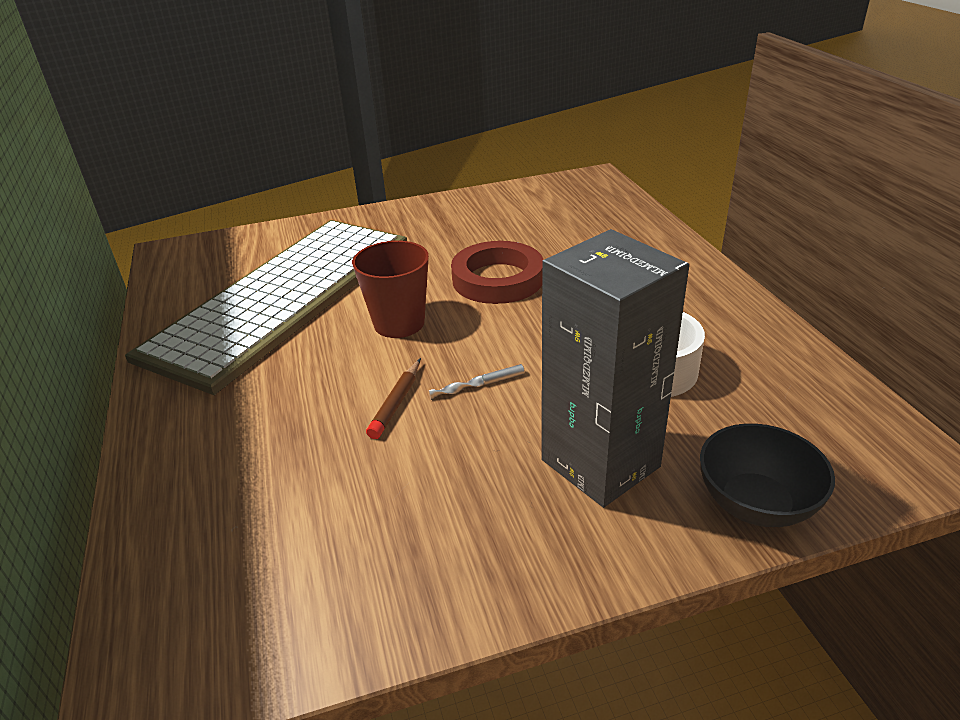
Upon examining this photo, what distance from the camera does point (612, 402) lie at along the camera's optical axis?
0.534m

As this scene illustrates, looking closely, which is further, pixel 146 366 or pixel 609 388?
pixel 146 366

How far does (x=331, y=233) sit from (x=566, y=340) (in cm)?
54.3

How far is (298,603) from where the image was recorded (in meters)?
0.542

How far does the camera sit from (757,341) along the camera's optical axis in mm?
778

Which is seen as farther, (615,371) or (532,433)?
(532,433)

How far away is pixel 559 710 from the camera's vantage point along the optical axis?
4.166ft

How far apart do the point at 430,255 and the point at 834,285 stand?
0.621m

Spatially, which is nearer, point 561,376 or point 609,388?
point 609,388

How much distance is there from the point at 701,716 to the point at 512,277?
87.7cm

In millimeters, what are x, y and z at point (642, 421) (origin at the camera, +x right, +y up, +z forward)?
(128, -49, 577)

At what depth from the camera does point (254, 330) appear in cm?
81.2

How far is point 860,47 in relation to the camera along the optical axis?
14.806ft

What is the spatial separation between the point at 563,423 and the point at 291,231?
0.606m

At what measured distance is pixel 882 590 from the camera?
1151mm

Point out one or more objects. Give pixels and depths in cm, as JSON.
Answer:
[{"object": "bowl", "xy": [766, 474], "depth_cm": 61.6}, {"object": "cup", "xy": [396, 293], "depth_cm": 77.0}]

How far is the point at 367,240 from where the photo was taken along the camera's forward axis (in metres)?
0.971

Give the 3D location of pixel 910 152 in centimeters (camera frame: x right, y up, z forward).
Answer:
(54.6, 26.3, 92.4)
